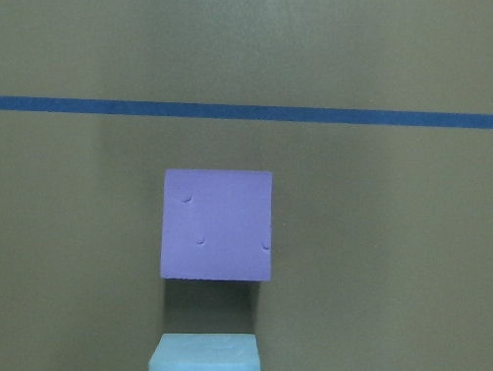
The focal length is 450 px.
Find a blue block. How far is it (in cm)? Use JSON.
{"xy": [190, 364], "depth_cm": 24.6}
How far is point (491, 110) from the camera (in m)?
0.32
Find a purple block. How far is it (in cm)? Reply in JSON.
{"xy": [217, 210], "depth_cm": 25.5}
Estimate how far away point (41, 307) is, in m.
0.31
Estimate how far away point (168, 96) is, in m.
0.32
